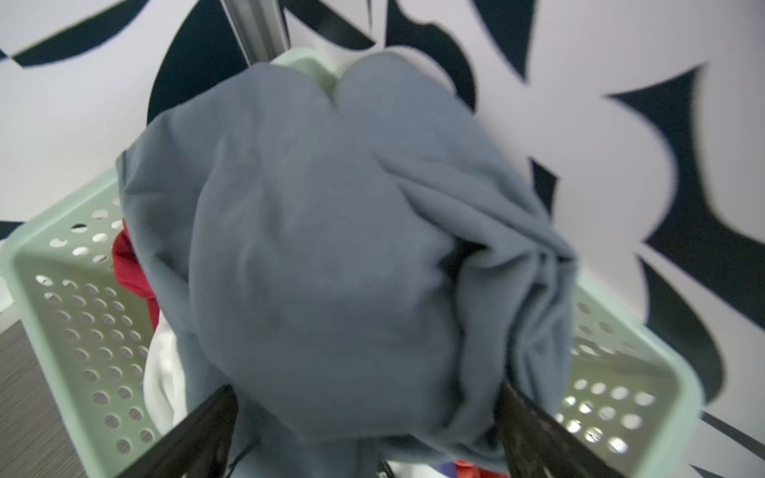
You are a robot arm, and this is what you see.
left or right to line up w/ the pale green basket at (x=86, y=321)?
Left.
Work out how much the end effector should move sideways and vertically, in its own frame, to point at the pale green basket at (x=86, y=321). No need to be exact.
18 centimeters to the left, then 3 centimeters down.
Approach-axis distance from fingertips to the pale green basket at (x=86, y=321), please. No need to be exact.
7 centimeters.
